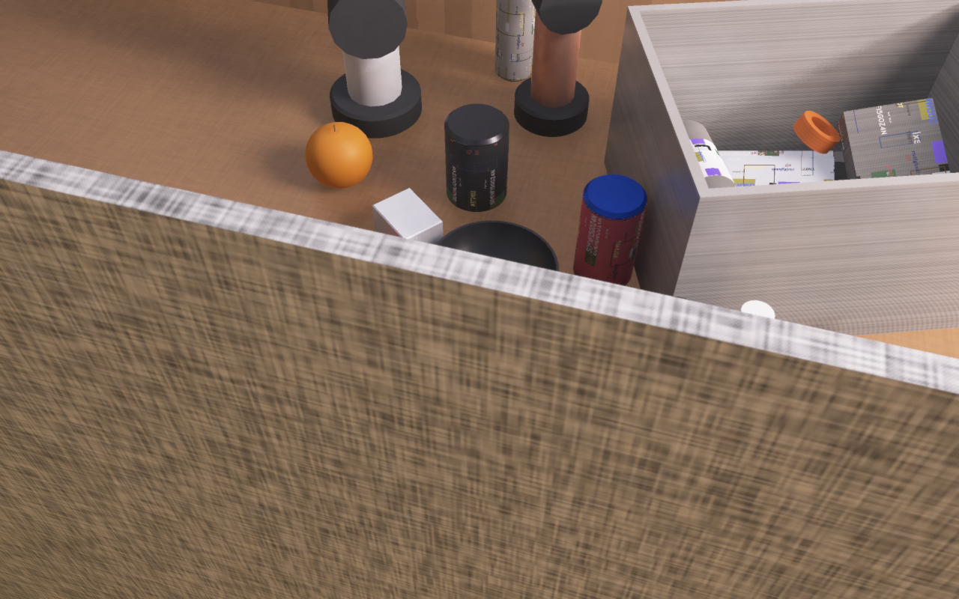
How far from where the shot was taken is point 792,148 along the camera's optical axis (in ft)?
3.61

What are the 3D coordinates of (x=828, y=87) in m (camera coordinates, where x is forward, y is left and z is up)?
(1.032, -0.416, 0.252)

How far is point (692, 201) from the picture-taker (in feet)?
2.50

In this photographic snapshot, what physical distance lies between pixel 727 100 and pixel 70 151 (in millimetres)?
824

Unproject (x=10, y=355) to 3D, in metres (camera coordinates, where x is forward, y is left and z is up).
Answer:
(0.627, 0.340, -0.040)

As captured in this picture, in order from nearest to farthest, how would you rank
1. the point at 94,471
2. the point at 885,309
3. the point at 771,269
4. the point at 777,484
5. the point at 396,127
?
the point at 777,484, the point at 94,471, the point at 771,269, the point at 885,309, the point at 396,127

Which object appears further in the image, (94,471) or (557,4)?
(557,4)

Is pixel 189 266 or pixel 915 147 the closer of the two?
pixel 189 266

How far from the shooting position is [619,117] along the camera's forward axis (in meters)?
1.00

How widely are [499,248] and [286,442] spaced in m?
0.44

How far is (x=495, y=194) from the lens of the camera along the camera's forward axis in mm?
1023

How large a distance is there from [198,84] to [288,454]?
29.76 inches

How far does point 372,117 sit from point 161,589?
2.018 ft

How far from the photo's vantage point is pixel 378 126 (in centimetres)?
110.8

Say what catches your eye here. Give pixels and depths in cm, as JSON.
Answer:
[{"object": "block", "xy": [407, 218], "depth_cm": 97.0}]

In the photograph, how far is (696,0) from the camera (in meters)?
1.38

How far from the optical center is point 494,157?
978mm

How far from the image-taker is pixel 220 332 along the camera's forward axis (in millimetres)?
519
